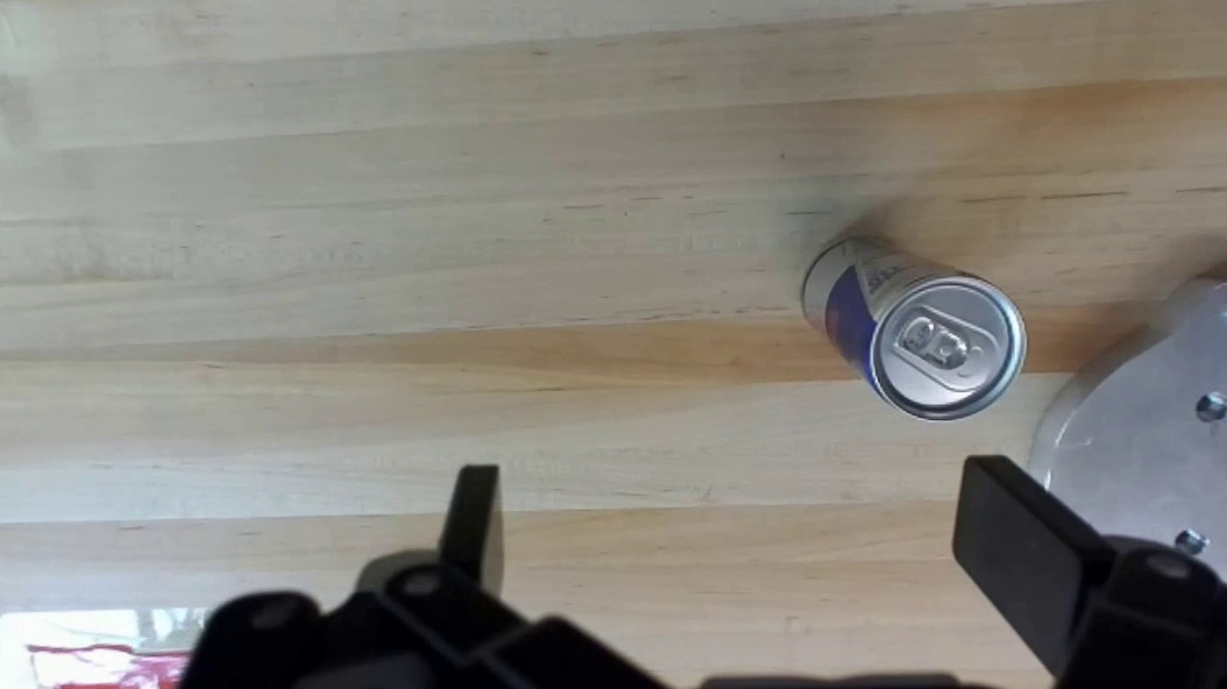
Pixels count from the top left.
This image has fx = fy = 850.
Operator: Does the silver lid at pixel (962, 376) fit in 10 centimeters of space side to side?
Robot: yes
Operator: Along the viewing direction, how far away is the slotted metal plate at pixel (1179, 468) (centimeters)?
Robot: 41.7 centimeters
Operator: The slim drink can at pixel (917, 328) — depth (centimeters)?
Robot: 28.9 centimeters
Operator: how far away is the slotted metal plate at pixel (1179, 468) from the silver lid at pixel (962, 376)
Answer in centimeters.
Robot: 21.0 centimeters
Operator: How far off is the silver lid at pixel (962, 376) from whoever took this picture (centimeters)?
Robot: 29.3 centimeters
